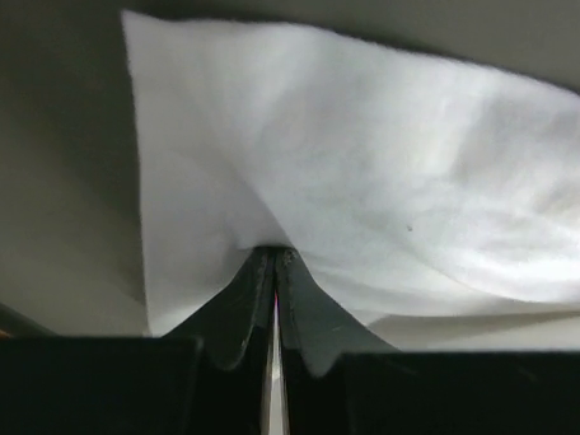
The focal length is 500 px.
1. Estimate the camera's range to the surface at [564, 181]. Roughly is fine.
5 in
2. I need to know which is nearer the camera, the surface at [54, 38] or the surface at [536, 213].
the surface at [54, 38]
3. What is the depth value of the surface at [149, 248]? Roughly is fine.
6 in
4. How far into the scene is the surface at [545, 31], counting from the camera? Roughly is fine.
4 in
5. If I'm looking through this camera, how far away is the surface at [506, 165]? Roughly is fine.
4 in
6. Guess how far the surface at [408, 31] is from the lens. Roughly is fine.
4 in
